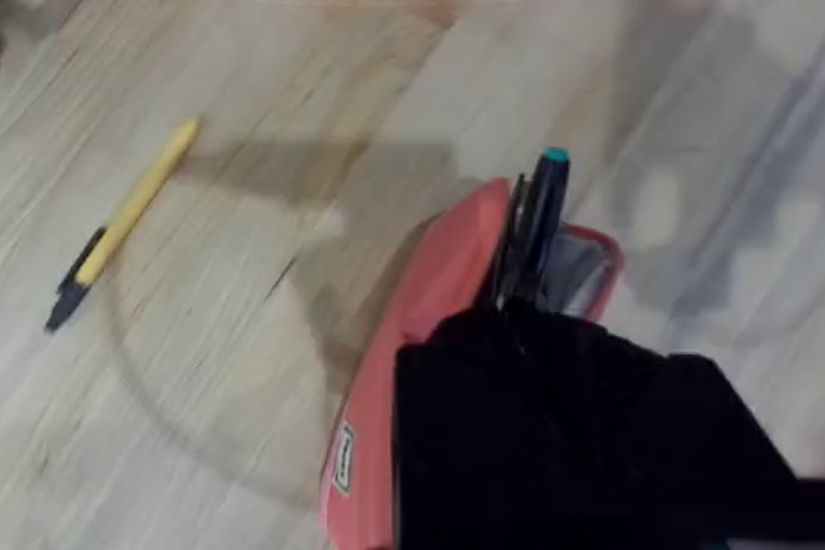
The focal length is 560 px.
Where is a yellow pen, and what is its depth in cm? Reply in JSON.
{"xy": [121, 228], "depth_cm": 32.3}
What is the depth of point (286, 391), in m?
0.34
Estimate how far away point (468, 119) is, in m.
0.35
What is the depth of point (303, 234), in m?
0.34
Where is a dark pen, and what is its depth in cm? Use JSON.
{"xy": [540, 216], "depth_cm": 18.8}
